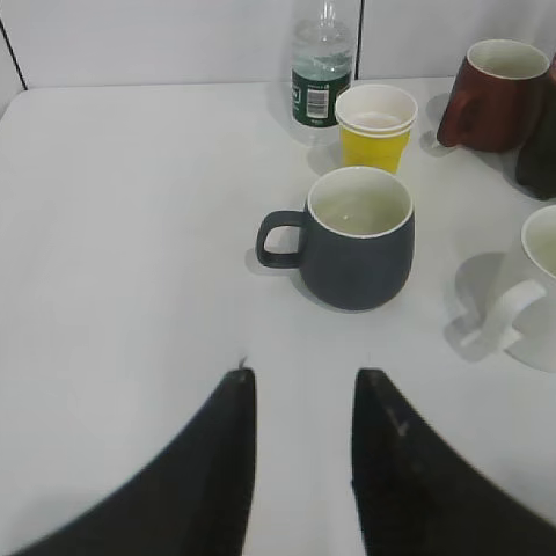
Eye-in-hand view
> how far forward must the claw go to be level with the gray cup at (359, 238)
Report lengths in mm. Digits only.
265
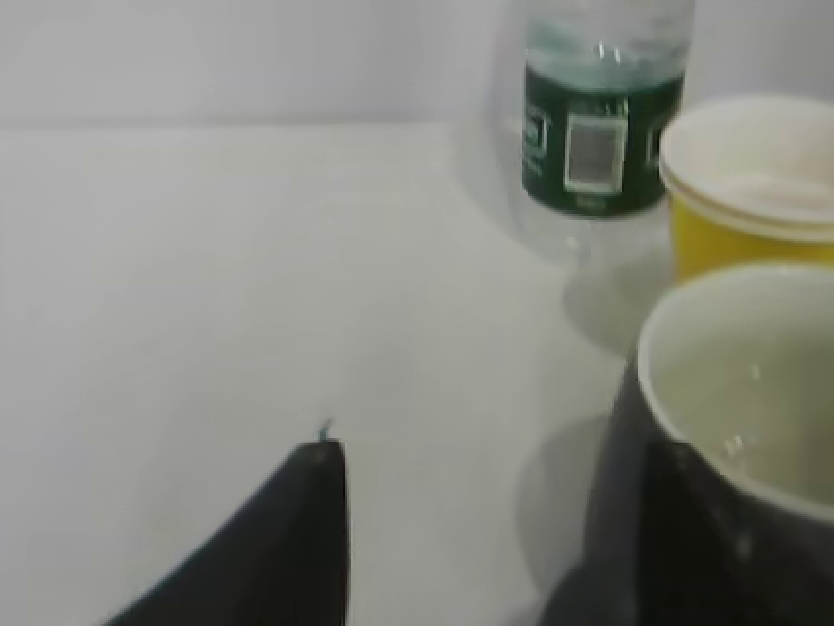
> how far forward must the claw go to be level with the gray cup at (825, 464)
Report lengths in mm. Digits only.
87
